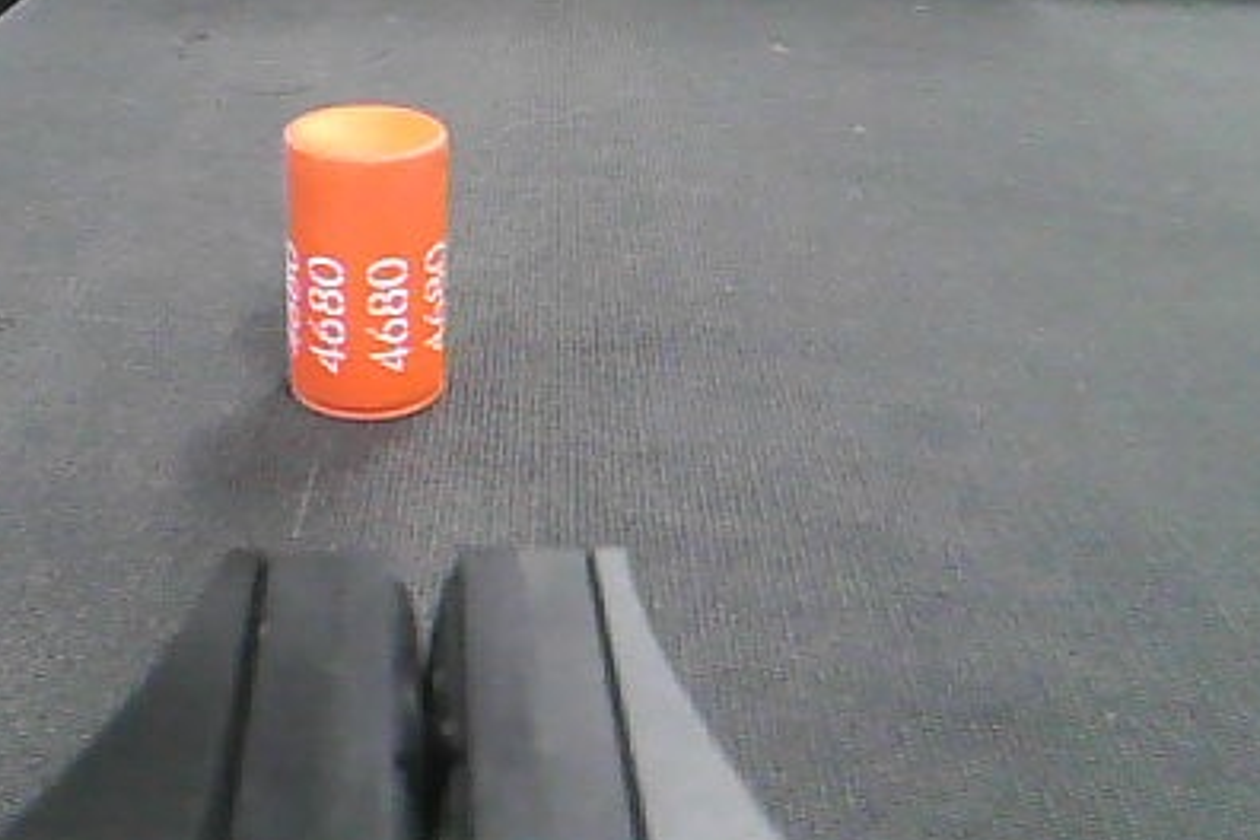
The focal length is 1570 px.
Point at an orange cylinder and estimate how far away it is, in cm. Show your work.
Location: (364, 167)
Edge pixels: (365, 106), (365, 418)
Apparent span = 418 - 106 = 312 px
Actual span ~ 8.7 cm
Depth = focal length * actual span / apparent span = 1570 * 8.7 / 312 = 43.8 cm
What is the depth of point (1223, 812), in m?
0.313
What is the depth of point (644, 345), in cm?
48.8
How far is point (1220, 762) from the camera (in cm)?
32.7
